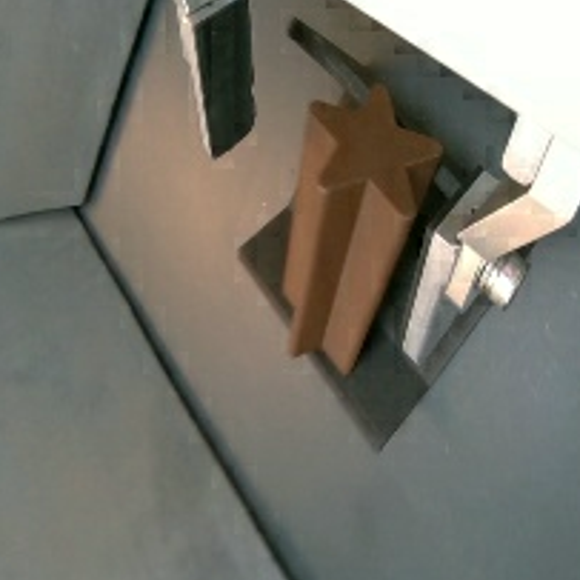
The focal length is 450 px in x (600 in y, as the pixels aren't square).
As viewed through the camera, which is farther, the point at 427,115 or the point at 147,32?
the point at 147,32

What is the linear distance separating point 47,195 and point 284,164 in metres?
0.236

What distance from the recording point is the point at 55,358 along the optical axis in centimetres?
36.2

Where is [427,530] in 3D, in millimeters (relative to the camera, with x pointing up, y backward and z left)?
(-106, -257, -81)

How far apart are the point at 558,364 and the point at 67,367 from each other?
344mm

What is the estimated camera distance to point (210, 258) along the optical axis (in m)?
0.333

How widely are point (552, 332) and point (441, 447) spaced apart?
75 millimetres

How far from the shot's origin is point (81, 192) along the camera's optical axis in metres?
0.396

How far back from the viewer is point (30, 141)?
1.232 feet

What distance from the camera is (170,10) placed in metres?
0.334

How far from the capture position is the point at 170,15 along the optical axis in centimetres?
33.4

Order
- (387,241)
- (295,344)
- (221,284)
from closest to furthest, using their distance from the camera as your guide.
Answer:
(387,241), (295,344), (221,284)

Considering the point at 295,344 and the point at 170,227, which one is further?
the point at 170,227

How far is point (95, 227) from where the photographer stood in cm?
40.4

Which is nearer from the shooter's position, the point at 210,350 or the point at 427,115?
the point at 427,115

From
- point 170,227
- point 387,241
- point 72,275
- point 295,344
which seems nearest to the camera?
point 387,241

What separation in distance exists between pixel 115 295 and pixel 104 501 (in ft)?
0.420

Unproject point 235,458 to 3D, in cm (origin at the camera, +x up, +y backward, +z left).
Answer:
(-9.6, -33.5, 4.1)

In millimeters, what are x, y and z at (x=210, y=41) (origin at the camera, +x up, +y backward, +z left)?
(57, -138, 25)

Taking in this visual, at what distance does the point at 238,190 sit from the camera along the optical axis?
31.3 centimetres

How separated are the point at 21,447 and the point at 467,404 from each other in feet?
1.051

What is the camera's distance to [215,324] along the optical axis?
335mm

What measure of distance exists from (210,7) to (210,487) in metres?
0.260
